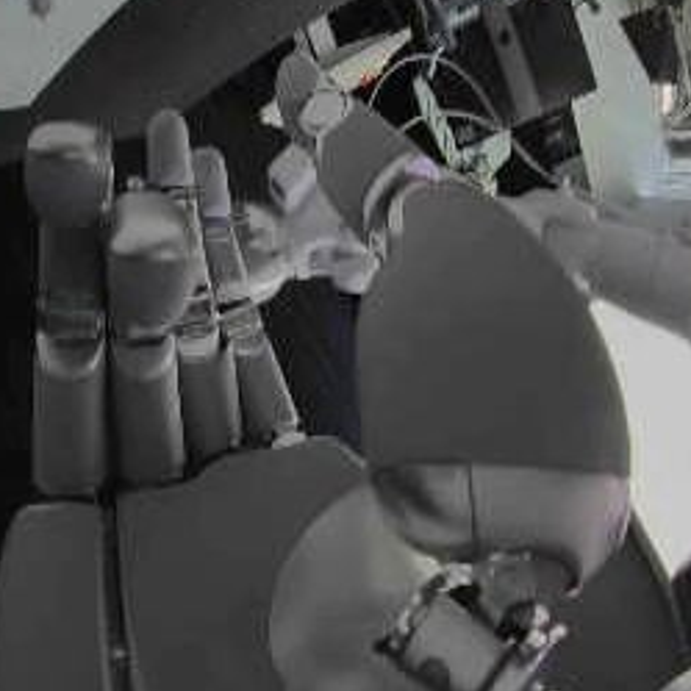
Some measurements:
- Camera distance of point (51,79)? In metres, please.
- It's roughly 0.224 metres from the lens.
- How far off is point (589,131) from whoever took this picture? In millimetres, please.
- It's roughly 2511 millimetres from the lens.
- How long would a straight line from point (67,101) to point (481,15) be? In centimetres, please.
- ~110.6 centimetres
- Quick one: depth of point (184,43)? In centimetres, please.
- Maybe 33.9 centimetres.
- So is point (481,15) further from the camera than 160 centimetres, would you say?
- No
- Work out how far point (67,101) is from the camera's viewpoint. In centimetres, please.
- That's 28.6 centimetres.
